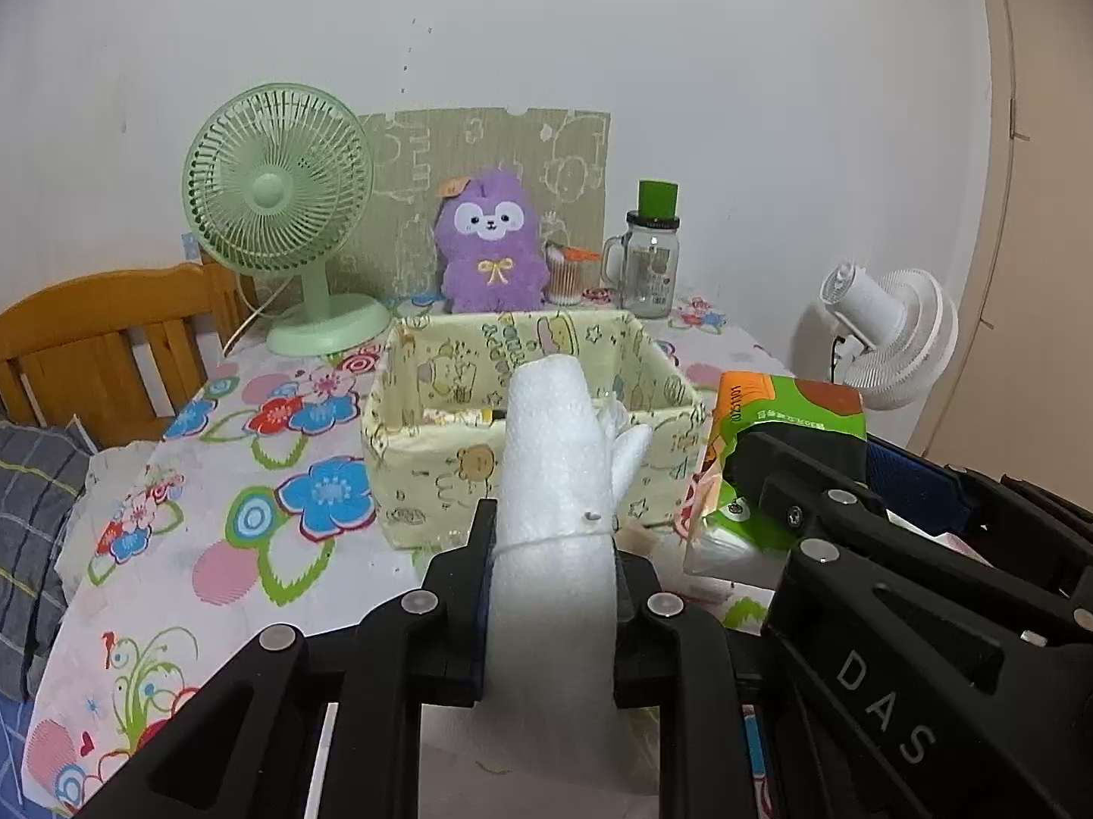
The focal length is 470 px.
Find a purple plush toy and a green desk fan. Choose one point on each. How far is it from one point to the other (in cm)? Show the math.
Purple plush toy: at (490, 242), depth ≈ 56.6 cm
Green desk fan: at (281, 204), depth ≈ 38.8 cm
Difference in the image plane ≈ 19.5 cm
Depth difference = 56.6 - 38.8 = 17.8 cm
Total distance = √(difference in the image plane² + depth difference²) = √(19.5² + 17.8²) = 26.4 cm
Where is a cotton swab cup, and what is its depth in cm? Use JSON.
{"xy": [565, 276], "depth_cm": 63.8}
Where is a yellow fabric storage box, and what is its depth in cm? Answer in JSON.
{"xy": [440, 447], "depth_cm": 23.3}
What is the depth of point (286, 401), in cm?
43.2
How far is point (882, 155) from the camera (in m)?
0.67
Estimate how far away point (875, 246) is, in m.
0.78
